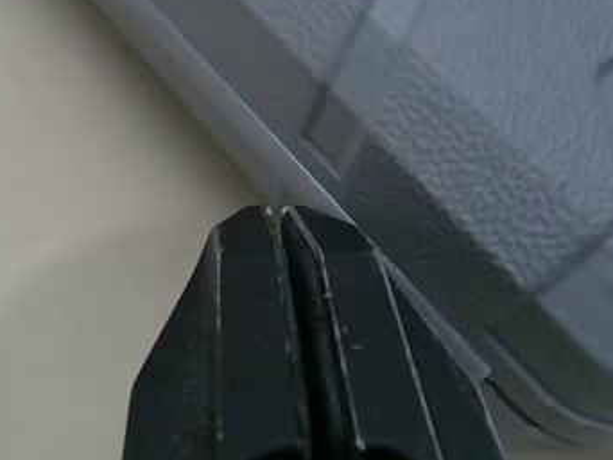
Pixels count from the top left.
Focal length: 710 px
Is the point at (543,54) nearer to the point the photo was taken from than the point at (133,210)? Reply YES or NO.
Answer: YES
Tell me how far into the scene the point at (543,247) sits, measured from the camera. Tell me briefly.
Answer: Estimated at 7.7 centimeters.
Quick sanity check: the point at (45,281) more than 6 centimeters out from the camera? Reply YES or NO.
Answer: YES
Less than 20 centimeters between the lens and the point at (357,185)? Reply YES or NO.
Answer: YES
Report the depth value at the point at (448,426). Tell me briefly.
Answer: Roughly 6.1 centimeters from the viewpoint.
